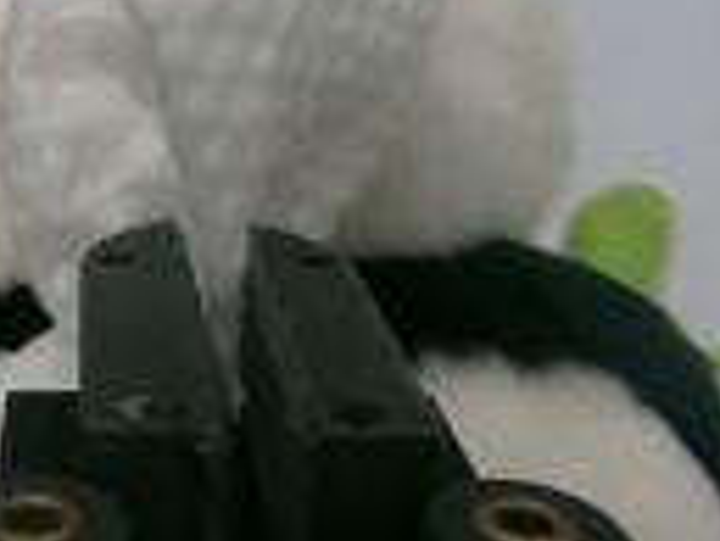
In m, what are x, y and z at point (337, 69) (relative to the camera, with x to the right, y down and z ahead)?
(-0.003, -0.020, 0.122)

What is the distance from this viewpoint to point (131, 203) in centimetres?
11.5

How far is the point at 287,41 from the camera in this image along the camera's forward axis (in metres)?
0.110

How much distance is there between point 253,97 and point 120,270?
22 millimetres

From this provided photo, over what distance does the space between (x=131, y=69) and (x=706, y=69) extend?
24.7 centimetres

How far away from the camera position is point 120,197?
4.51 inches

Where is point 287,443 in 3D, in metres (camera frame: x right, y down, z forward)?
(-0.005, 0.011, 0.081)

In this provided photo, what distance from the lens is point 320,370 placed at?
8.4cm

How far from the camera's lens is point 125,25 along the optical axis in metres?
0.105

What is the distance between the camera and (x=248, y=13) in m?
0.104

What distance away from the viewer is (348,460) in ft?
0.251

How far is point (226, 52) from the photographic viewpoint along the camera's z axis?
0.341ft

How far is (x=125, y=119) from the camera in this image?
112 mm

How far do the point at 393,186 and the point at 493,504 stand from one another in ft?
0.264

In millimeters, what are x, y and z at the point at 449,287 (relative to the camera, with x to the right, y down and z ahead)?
(10, 2, 151)
